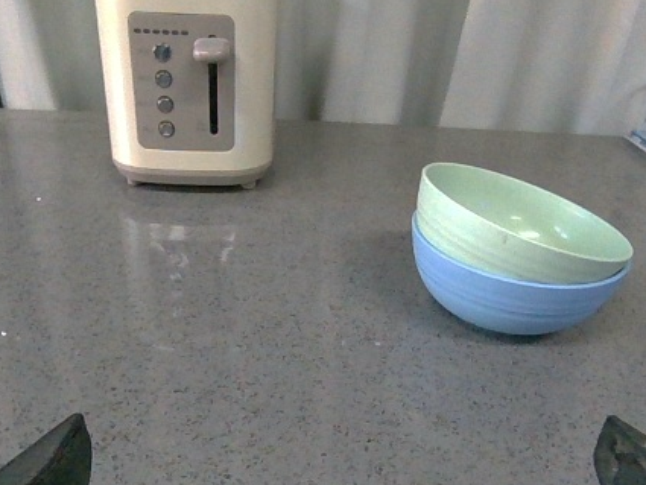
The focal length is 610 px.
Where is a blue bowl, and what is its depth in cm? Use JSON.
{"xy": [491, 301], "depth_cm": 35.2}
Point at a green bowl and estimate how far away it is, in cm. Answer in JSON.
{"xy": [499, 206], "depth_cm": 43.9}
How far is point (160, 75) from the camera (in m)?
0.499
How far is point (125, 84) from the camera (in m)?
0.506
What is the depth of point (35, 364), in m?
0.347
